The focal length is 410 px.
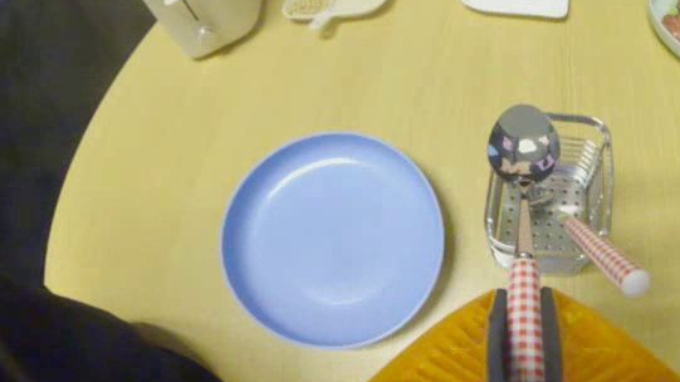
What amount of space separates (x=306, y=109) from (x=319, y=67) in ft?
0.22

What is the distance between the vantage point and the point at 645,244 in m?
0.25

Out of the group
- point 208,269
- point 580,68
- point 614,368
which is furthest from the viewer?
point 208,269

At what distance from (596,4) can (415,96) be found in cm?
26.1

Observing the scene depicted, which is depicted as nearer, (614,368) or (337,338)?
(614,368)

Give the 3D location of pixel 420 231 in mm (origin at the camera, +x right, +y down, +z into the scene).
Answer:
(63, 37, 326)

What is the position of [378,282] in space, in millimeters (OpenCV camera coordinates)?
(27, 84, 331)

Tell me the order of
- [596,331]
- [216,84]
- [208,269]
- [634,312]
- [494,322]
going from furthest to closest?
[216,84], [208,269], [634,312], [494,322], [596,331]

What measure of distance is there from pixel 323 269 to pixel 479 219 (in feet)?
0.47

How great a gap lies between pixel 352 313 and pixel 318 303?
3.3 cm

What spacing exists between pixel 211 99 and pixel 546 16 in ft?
1.42

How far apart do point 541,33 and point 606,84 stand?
0.11 m

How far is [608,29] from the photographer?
0.35 metres

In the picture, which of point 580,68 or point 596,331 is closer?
point 596,331

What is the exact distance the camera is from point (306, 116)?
44.3 centimetres

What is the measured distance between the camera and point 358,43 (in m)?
0.47

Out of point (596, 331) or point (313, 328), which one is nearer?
point (596, 331)

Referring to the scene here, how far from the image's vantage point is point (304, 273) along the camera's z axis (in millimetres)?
362

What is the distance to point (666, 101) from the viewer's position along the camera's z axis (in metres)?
0.29

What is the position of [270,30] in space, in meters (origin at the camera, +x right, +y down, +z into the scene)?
(-0.115, -0.242, 0.541)

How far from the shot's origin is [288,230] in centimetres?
38.4

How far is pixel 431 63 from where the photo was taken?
16.29 inches

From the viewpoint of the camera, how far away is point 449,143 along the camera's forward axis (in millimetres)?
364
